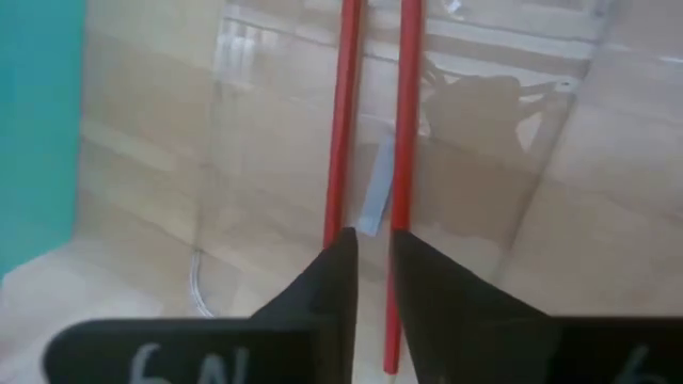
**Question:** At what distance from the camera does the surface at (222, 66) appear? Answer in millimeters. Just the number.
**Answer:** 153

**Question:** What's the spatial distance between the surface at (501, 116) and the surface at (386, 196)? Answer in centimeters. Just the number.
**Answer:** 5.1

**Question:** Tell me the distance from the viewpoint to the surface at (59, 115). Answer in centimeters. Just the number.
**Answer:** 18.8

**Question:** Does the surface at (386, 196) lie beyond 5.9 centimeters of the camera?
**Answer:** yep

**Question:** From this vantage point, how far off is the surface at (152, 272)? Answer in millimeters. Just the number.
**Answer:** 199

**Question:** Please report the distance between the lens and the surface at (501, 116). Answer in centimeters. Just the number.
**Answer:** 12.0

